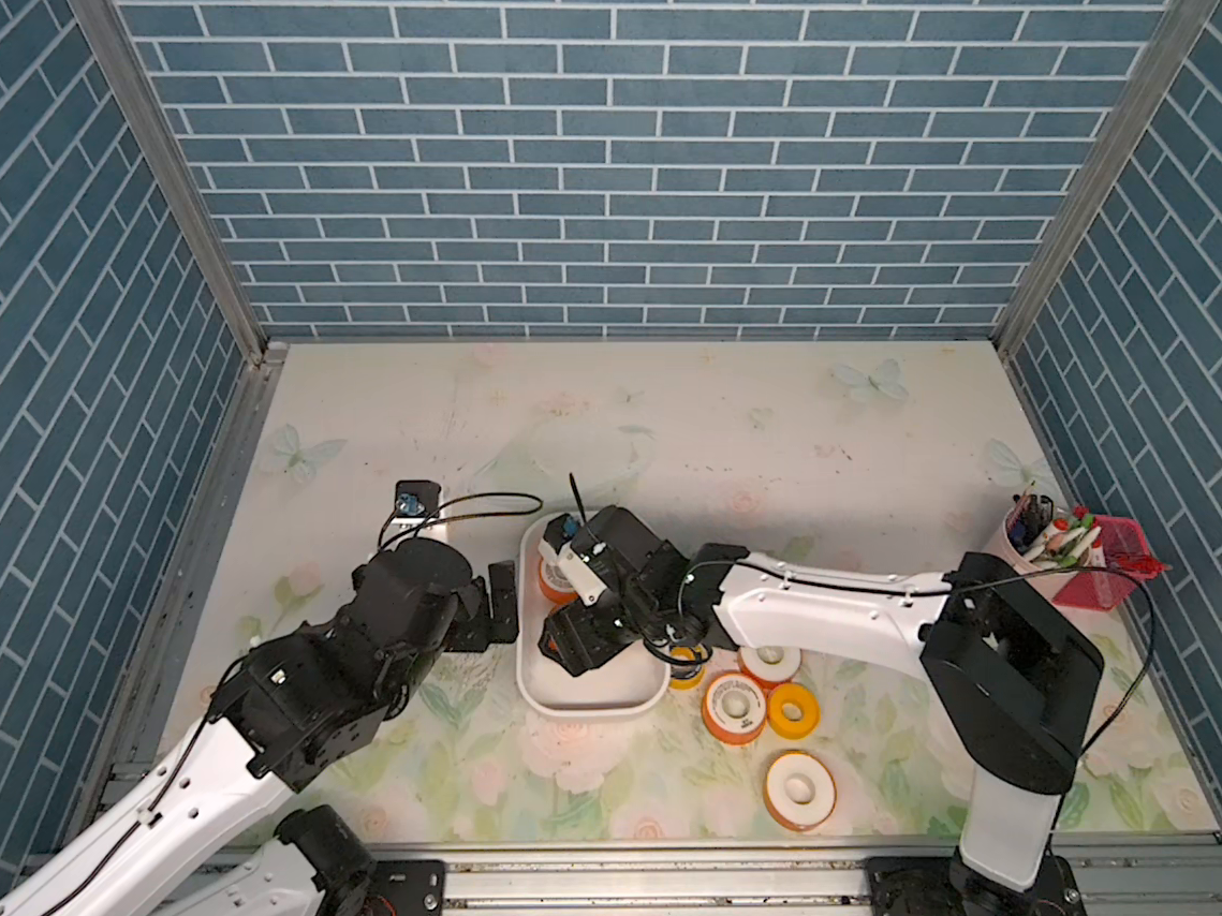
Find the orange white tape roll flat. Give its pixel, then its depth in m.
(734, 706), 0.871 m
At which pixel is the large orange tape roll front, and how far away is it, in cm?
(800, 794), 82.0 cm
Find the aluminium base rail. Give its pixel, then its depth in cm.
(515, 905), 76.8 cm
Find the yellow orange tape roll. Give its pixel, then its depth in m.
(794, 713), 0.871 m
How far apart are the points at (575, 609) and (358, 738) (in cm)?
29.6
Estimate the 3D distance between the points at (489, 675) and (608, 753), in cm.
15.9
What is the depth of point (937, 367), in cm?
123.1
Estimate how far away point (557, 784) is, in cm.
82.7
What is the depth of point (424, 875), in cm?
76.2
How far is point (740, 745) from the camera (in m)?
0.852
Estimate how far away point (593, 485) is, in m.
1.060
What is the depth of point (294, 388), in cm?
118.9
